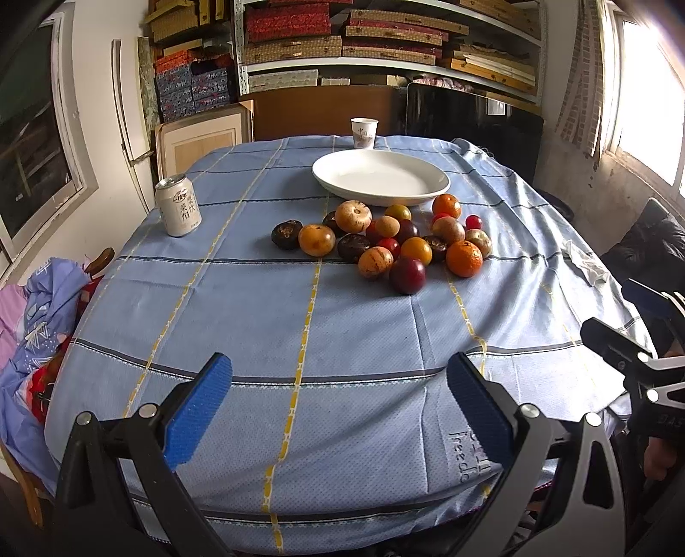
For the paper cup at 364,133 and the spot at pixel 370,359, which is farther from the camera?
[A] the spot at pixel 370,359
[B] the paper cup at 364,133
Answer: B
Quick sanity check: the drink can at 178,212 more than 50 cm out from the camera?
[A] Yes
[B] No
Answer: B
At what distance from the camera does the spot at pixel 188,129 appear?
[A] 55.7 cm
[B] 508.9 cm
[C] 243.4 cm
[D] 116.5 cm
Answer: D
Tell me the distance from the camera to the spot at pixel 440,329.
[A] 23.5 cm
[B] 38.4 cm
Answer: A
